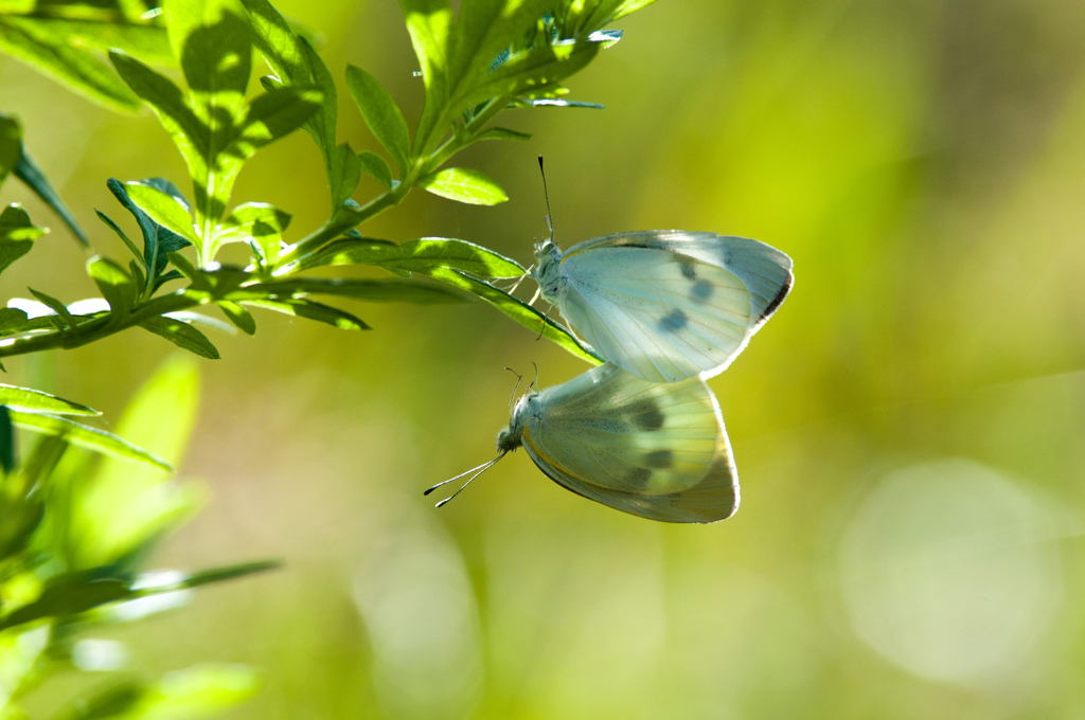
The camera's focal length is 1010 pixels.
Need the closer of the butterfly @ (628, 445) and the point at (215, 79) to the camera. Between the point at (215, 79) and the butterfly @ (628, 445), the nearer to the camera turns out to be the point at (215, 79).
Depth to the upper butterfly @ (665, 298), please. The upper butterfly @ (665, 298) lies at roughly 122 mm from the camera.
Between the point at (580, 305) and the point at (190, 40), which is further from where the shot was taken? Seen from the camera, of the point at (190, 40) and the point at (580, 305) the further one is the point at (580, 305).
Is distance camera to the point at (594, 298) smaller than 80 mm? nope
